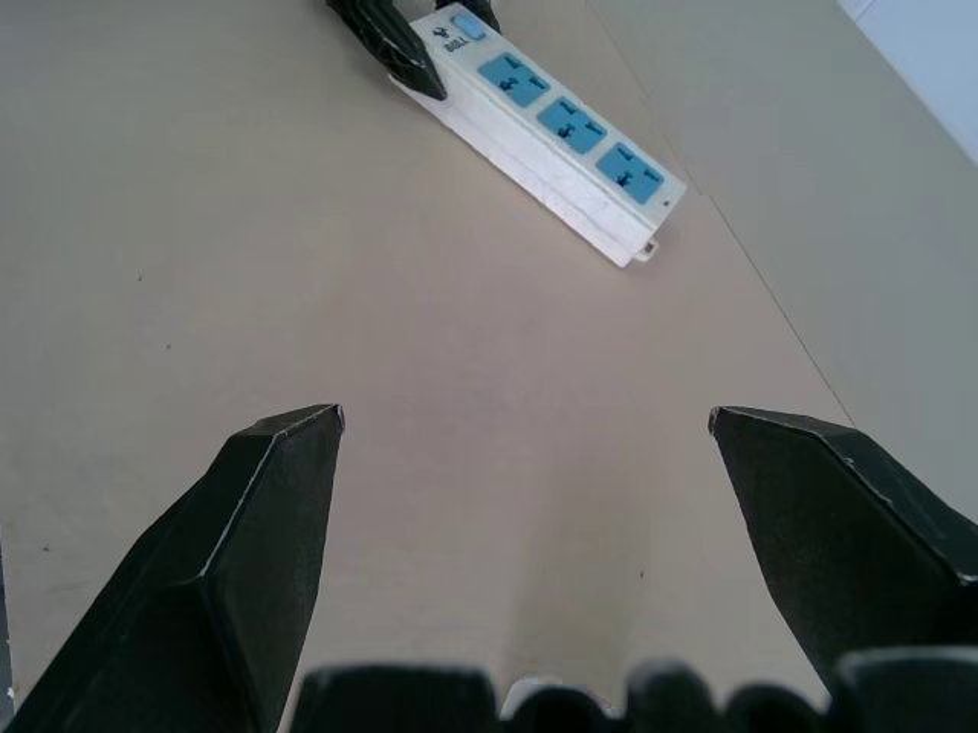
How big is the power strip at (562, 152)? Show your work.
Real size ≈ 16.4 cm
Edges: (419, 35), (657, 229)
Size in the image = √((657 − 419)² + (229 − 35)²) = 307 px
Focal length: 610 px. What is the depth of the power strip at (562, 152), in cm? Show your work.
Depth = focal length × real size / size in the image = 610 × 16.4 / 307 = 32.6 cm
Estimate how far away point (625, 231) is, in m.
0.329
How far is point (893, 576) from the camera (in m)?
0.062
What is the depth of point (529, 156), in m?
0.333
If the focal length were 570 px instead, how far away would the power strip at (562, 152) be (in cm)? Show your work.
Depth = focal length × real size / size in the image = 570 × 16.4 / 307 = 30.4 cm
